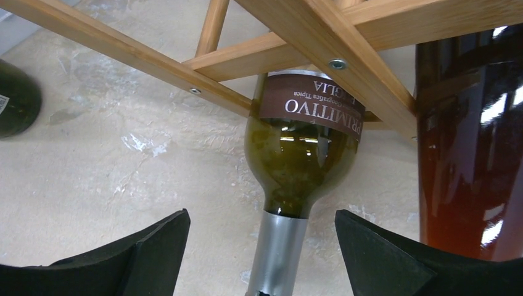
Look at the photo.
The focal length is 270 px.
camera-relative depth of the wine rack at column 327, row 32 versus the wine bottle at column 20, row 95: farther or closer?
closer

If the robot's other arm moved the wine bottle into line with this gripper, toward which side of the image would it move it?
right

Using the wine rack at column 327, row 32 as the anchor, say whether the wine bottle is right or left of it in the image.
left

